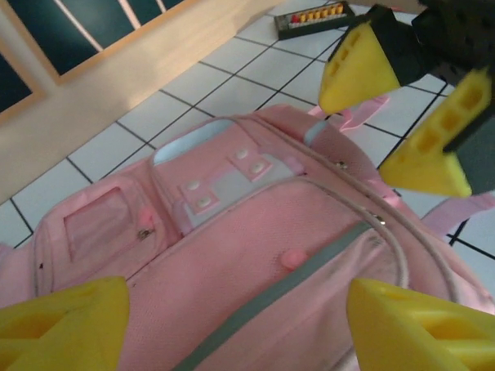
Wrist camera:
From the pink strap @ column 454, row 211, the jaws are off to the left as seen in the photo.
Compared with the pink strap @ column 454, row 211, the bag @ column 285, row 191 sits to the left in the photo.
